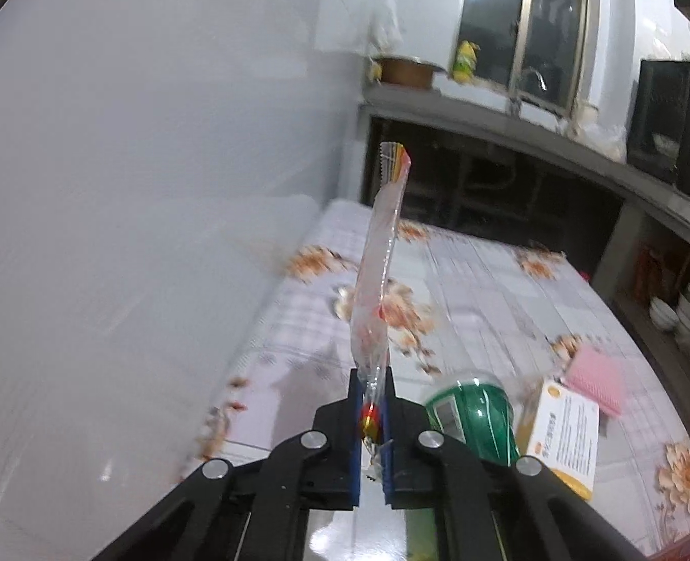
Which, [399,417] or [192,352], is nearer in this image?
[399,417]

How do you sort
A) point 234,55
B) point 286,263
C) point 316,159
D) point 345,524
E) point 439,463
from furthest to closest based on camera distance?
1. point 316,159
2. point 286,263
3. point 234,55
4. point 345,524
5. point 439,463

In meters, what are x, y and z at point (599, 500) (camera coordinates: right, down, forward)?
(0.217, 0.185, 0.149)

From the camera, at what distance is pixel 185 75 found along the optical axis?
136 mm

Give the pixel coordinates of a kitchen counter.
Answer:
[594,164]

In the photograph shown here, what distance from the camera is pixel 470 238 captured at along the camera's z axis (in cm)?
62.2

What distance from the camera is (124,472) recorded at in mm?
112

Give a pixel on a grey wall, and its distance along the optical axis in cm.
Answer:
[136, 190], 12.8 cm

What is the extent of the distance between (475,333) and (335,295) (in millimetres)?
169

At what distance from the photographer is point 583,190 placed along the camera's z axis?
1.079 m

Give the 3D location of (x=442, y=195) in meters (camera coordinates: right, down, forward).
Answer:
(0.433, -0.390, 1.331)

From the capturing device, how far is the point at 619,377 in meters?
0.244

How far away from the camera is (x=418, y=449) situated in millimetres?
74

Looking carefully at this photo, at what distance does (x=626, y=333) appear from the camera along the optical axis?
370 mm

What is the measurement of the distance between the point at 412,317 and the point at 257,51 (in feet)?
1.044

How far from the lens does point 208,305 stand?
0.704 ft

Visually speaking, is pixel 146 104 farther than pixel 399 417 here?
Yes

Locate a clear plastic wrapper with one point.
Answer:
(378, 287)

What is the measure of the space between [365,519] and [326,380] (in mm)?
121

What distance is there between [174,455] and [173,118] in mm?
207
